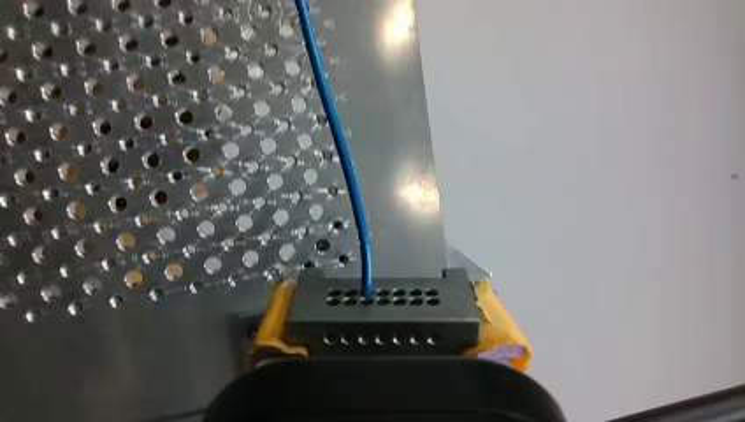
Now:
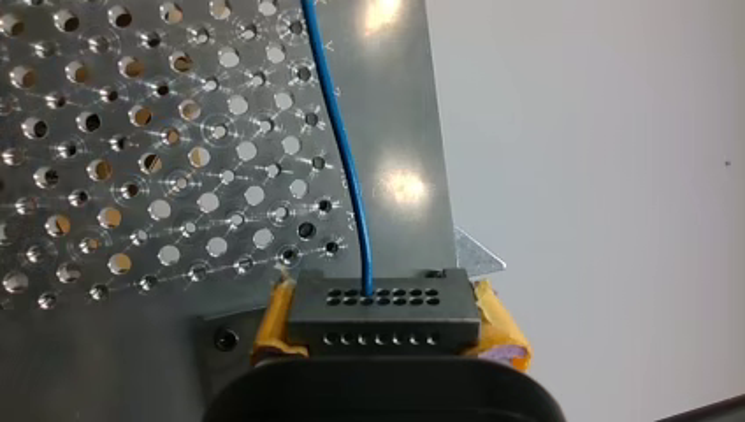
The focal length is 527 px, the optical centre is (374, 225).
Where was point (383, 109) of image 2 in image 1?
[386, 146]
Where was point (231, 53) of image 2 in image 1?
[263, 103]
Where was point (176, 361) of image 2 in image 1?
[217, 351]
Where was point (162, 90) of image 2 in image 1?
[208, 134]
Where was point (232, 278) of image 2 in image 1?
[263, 284]
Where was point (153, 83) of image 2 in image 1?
[202, 128]
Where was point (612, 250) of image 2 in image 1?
[587, 262]
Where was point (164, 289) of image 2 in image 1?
[208, 292]
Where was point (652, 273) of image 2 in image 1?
[625, 283]
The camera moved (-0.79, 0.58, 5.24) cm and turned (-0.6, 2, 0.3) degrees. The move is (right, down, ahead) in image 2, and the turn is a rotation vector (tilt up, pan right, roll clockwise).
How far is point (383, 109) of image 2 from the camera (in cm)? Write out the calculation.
Match in image 1: (386, 146)
Lens distortion: small
Corrected for the turn = (386, 146) rotated by (0.6, -2, -0.3) degrees = (367, 140)
Shift in y = 140 - 109 = 31 px
Pixels from centre = 140 - 225 = -85 px
Depth = (focal length · move down - pixels from centre · move ahead) / shift = (527 · 0.58 - (-85) · 5.24) / 31 = (305.66 - (-445.4)) / 31 = 751.06 / 31 = 24.2 cm
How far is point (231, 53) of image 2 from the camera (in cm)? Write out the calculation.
Match in image 1: (263, 103)
Lens distortion: small
Corrected for the turn = (263, 103) rotated by (0.6, -2, -0.3) degrees = (243, 97)
Shift in y = 97 - 53 = 44 px
Pixels from centre = 97 - 225 = -128 px
Depth = (focal length · move down - pixels from centre · move ahead) / shift = (527 · 0.58 - (-128) · 5.24) / 44 = (305.66 - (-670.72)) / 44 = 976.38 / 44 = 22.2 cm
